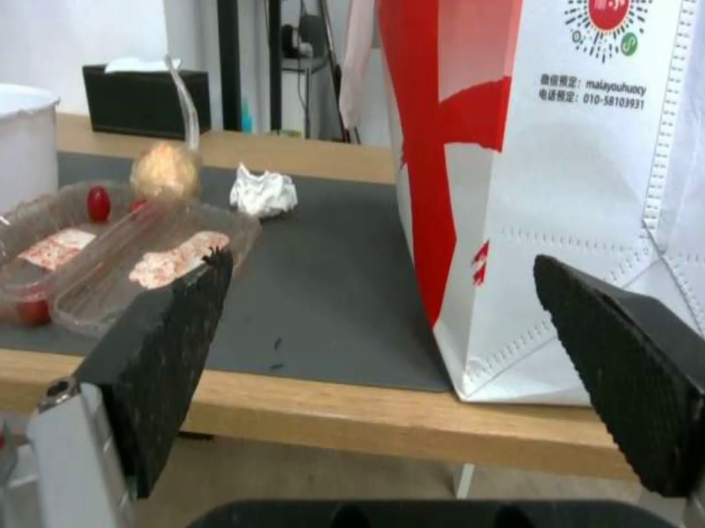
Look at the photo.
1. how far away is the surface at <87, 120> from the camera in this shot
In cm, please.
84.3cm
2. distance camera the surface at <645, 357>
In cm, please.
7.7cm
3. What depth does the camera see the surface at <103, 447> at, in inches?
2.6in
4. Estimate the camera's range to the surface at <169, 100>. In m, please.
0.767m
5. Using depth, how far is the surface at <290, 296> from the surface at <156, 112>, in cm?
62.2cm
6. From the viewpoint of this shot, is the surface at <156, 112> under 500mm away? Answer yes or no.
No
